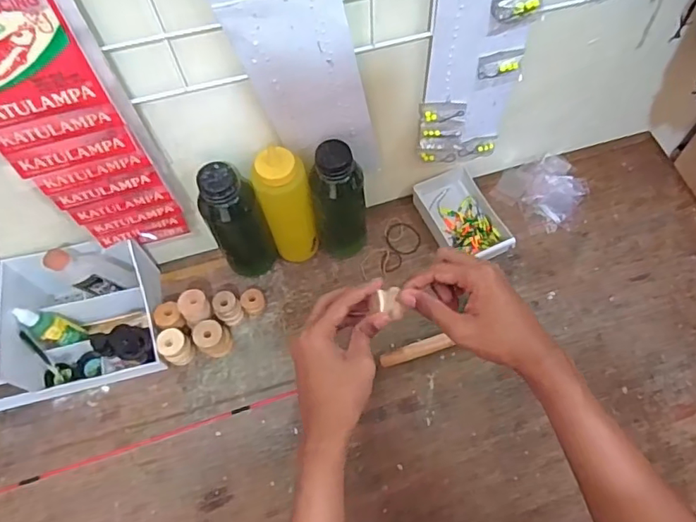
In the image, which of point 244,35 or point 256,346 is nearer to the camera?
point 244,35

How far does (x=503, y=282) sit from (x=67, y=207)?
1.412ft

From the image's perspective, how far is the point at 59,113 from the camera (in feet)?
1.458

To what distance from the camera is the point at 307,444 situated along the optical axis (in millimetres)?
419

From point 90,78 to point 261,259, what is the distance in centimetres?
29.9

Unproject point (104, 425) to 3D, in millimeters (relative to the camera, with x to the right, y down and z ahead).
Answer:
(-283, 193, 646)

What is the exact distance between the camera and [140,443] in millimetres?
632

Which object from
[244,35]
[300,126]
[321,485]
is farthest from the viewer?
[300,126]

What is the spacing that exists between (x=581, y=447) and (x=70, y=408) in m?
0.570

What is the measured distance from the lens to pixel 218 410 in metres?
0.643

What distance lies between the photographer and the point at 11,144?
1.505 feet

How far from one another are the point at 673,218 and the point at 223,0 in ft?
2.112

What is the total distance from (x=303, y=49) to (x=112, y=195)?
0.246 meters

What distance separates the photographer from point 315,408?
0.425 metres

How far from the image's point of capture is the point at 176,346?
0.637 meters

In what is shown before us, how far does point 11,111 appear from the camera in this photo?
42.9cm

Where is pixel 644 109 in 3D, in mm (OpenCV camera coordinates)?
(427, -217, 731)

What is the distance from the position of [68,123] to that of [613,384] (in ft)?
2.092

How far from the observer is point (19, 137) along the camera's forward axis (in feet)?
1.490

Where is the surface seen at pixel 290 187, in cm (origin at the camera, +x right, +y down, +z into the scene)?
(-6.1, -8.2, 59.7)

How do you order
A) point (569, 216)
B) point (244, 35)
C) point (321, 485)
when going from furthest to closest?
point (569, 216) > point (244, 35) > point (321, 485)

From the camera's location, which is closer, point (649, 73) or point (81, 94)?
point (81, 94)

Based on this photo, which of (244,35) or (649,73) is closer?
(244,35)
